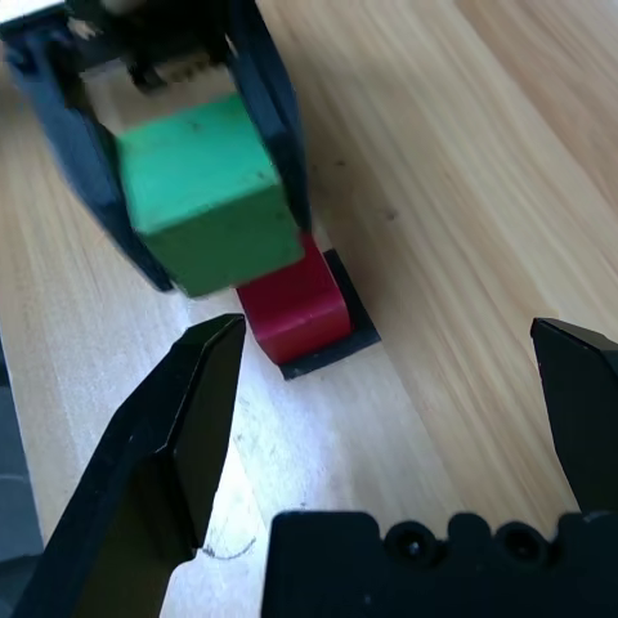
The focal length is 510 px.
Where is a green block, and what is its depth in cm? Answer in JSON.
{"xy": [211, 215], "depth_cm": 14.7}
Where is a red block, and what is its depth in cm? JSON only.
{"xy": [294, 305], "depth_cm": 21.1}
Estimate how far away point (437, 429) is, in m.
0.223
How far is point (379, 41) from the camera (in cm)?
32.2
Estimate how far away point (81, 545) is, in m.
0.065
